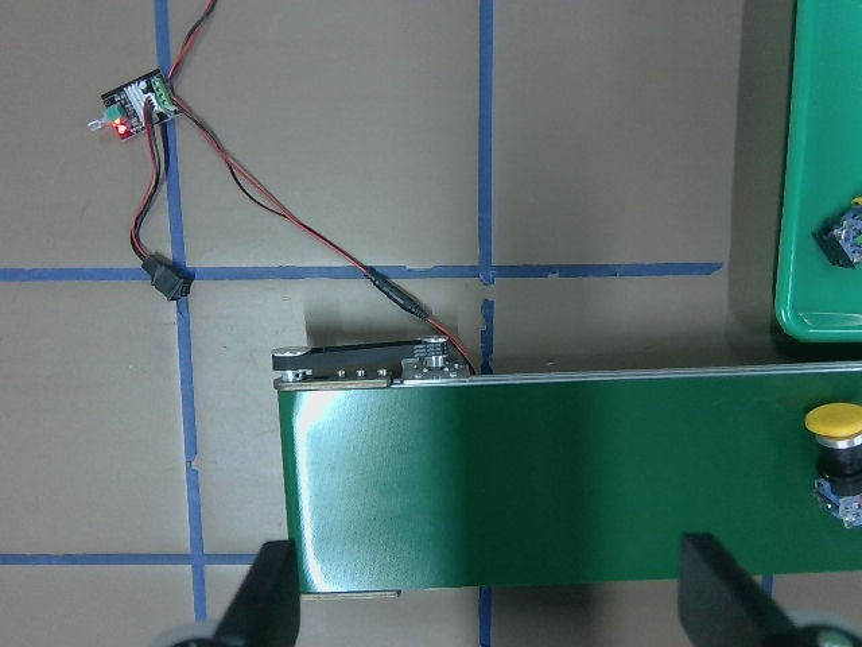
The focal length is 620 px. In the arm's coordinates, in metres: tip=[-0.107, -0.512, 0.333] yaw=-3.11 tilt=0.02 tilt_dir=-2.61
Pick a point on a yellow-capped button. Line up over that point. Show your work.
Yellow-capped button: pixel (837, 421)
Spot straight below the gripper: (447, 362)
Error right in the image ≈ 0.260 m
Error up in the image ≈ -0.040 m
Image right, in the arm's axes = (cos(yaw), sin(yaw)) = (cos(-3.11), sin(-3.11)) = (-1.000, -0.032)
Image up, in the arm's axes = (-sin(yaw), cos(yaw)) = (0.032, -1.000)
Move = error right * image right + error up * image up = 0.260 * (-1.000, -0.032) + (-0.040) * (0.032, -1.000) = (-0.261, 0.032) m
New position = tip + move = (-0.107, -0.512) + (-0.261, 0.032) = (-0.368, -0.480) m
Length of the move = sqrt((-0.261)^2 + 0.032^2) = 0.263 m
Already lined up (within 0.02 m)? 0.263 >= 0.02, so no
